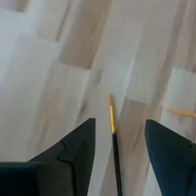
Going 120 mm along the direction the fingers point: short of the thin dark paintbrush at [115, 142] still? Write 1 for yes and 0 for no.
0

Before grasping the thin dark paintbrush at [115, 142], what lateral and vertical alignment move is needed? [millimetres] Roughly is fine. Leave out the unit. Use signs: + is right and up.
0, -53

